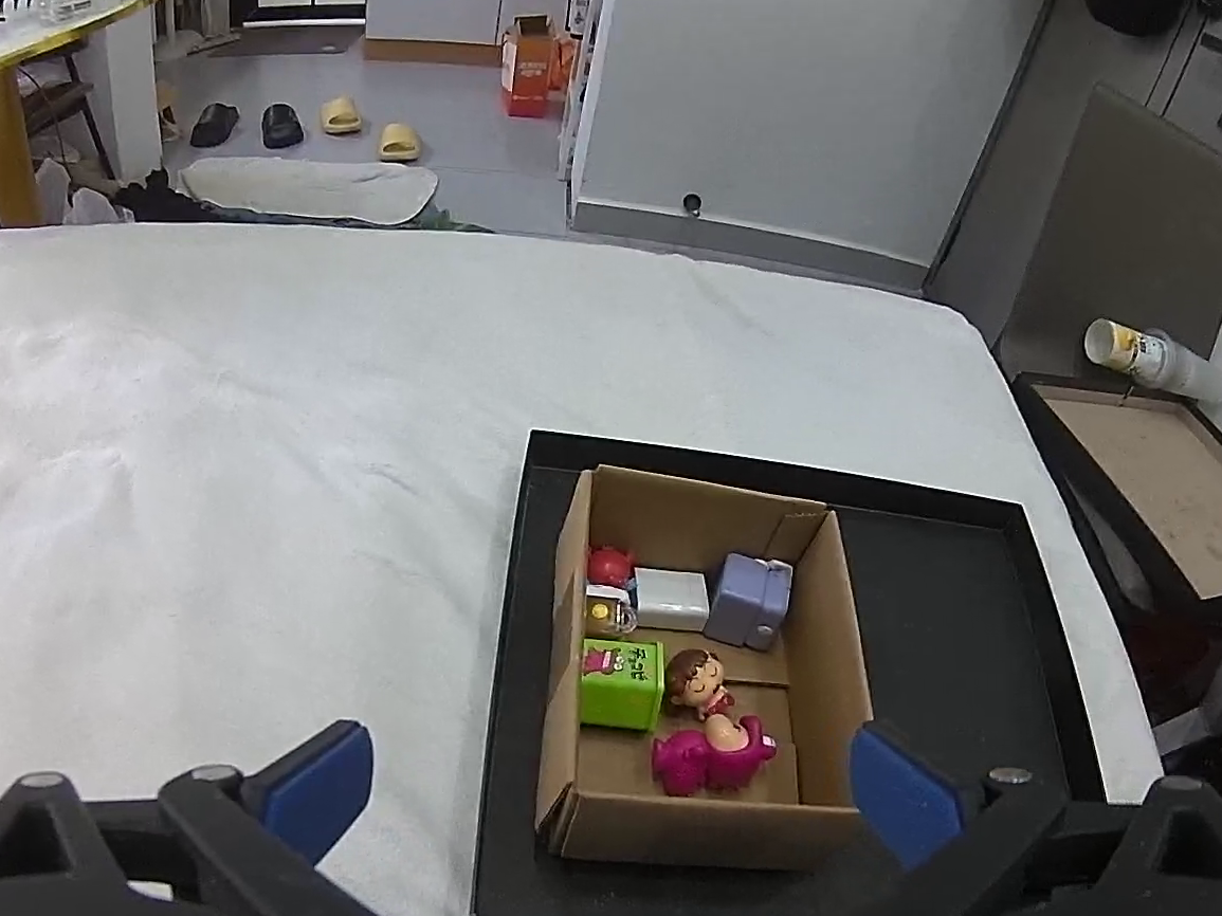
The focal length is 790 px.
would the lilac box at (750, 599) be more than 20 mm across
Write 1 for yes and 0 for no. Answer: 1
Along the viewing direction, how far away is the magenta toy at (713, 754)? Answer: Close to 36.8 cm.
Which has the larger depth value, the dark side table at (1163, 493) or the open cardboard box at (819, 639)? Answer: It would be the dark side table.
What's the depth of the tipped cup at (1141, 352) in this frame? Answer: It's roughly 77.2 cm from the lens.
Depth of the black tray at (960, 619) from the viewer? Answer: Approximately 50.6 cm.
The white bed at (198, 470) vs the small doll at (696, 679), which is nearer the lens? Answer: That's the small doll.
